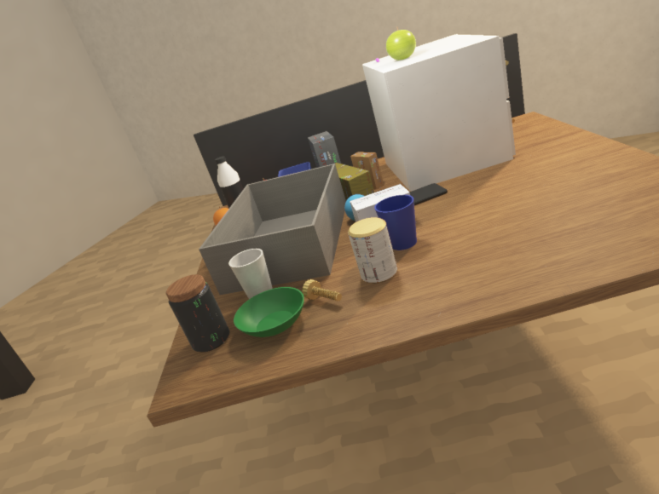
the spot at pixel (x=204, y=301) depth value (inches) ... 33.0
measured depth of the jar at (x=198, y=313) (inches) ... 32.9
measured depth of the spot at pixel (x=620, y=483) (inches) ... 49.0
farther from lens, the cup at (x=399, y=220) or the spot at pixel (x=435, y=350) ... spot at pixel (x=435, y=350)
